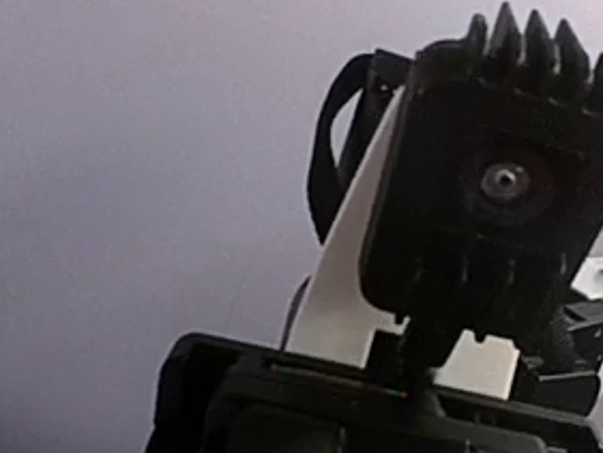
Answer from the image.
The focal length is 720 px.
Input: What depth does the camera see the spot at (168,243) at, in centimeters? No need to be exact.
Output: roughly 69 cm
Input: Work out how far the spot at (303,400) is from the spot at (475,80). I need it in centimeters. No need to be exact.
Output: roughly 7 cm
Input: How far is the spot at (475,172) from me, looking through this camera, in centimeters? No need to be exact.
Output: roughly 11 cm
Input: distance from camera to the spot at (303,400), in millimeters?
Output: roughly 136 mm
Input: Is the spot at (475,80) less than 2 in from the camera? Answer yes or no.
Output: no
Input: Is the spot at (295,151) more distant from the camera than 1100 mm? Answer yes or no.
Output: no
